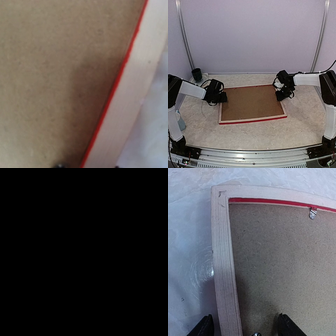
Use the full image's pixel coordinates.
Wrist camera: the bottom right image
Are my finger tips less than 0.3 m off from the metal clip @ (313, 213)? yes
